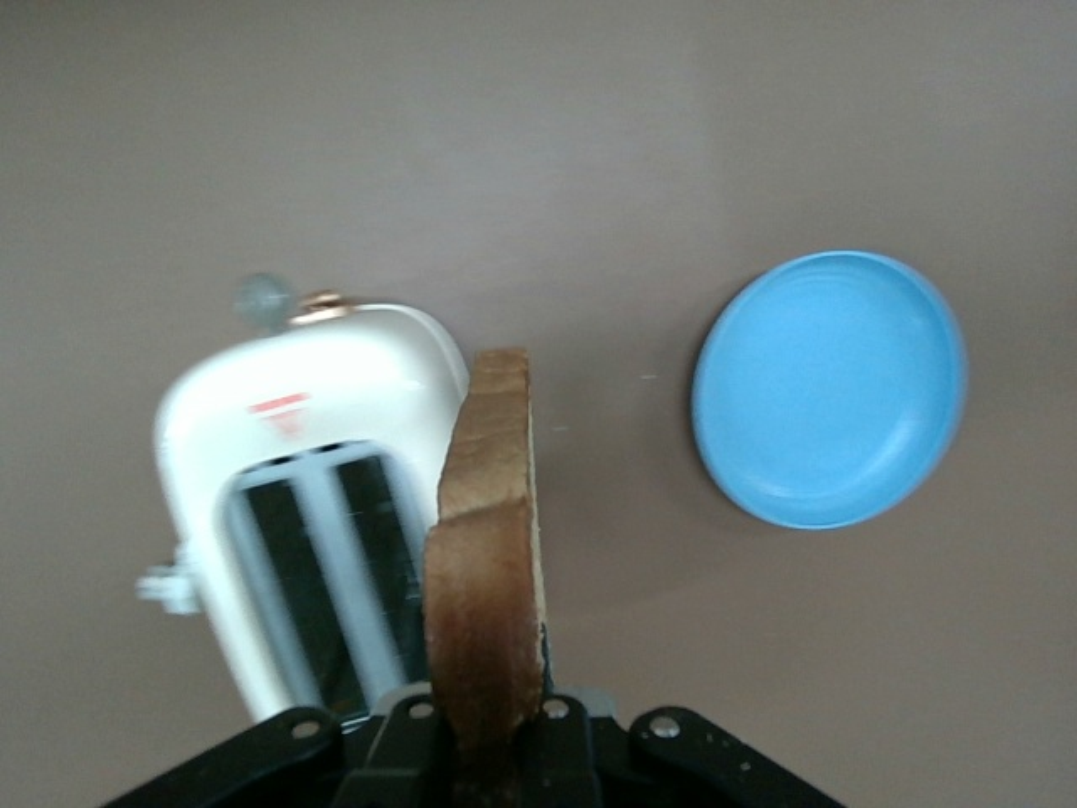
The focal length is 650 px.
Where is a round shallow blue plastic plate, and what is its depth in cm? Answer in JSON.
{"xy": [828, 391], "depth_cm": 47.4}
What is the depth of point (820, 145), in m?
0.444
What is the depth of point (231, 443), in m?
0.276
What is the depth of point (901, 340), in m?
0.469
